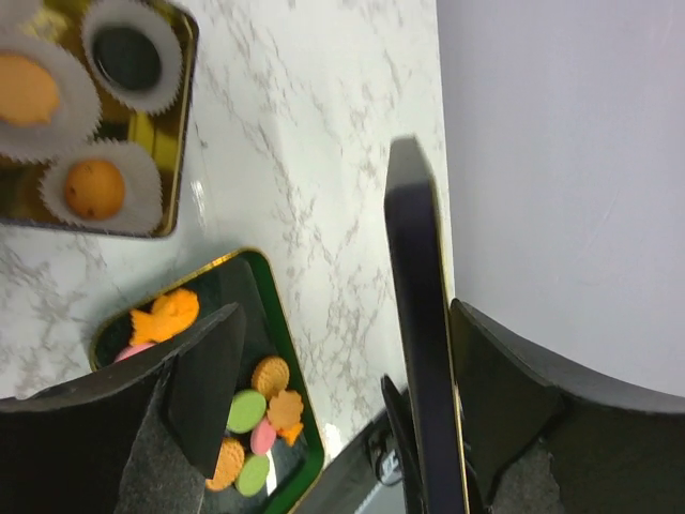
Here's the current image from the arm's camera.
Using clock directions with 12 straight ahead, is the fish-shaped orange cookie seen at <174, 313> nearer 9 o'clock or 3 o'clock for someone in front of the camera facing it? 3 o'clock
Measuring distance in pixels from the image's bottom edge, which of the fish-shaped orange cookie seen at <174, 313> or the pink cookie seen at <262, 439> is farther? The fish-shaped orange cookie
If the fish-shaped orange cookie seen at <174, 313> were reflected across the gripper in the camera view, which side of the gripper would it end up on, right or left? Right
